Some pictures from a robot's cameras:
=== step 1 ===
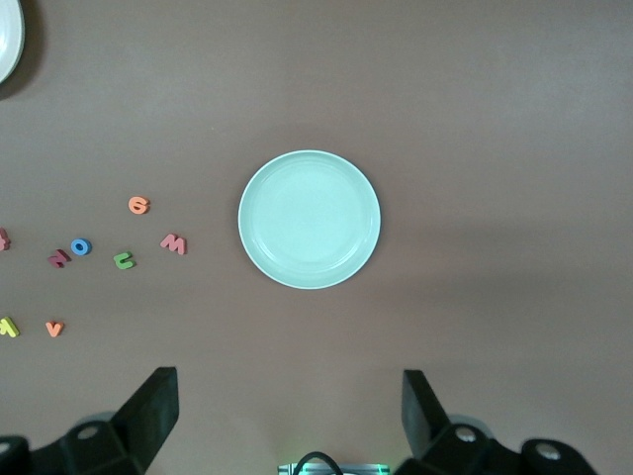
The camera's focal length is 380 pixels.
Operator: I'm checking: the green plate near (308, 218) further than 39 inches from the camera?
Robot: no
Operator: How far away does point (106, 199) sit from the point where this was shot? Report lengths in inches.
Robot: about 22.0 inches
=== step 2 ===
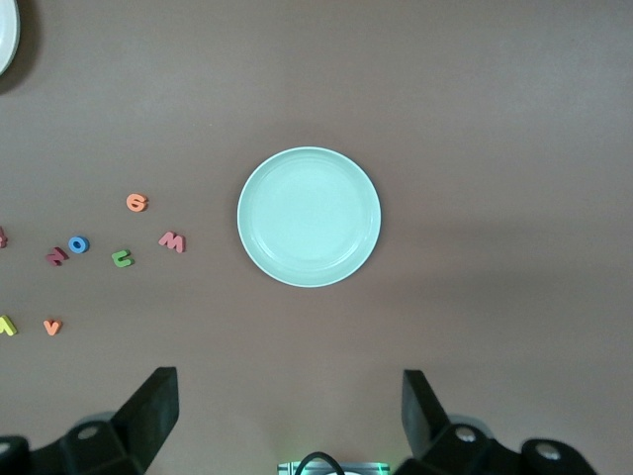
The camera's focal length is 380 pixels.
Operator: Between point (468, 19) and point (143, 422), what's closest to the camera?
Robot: point (143, 422)
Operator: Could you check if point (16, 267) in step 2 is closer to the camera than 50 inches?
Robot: yes
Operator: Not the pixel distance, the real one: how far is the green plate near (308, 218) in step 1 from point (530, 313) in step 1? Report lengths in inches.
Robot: about 14.8 inches
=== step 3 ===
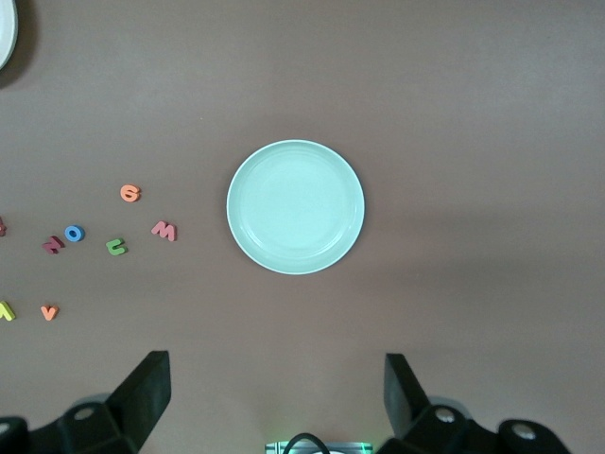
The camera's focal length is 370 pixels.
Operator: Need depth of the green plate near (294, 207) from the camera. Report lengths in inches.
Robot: about 21.7 inches
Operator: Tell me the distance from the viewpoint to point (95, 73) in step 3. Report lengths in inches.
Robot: about 20.0 inches
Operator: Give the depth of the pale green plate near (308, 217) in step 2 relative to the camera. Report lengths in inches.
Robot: about 21.7 inches
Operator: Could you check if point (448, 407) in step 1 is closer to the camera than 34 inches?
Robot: yes
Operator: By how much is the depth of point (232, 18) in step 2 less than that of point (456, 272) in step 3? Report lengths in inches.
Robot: 3.4 inches
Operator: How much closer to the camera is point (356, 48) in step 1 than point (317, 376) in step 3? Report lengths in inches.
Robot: 4.9 inches
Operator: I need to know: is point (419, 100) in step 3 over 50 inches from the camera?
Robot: no
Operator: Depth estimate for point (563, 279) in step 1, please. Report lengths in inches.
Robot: about 22.8 inches
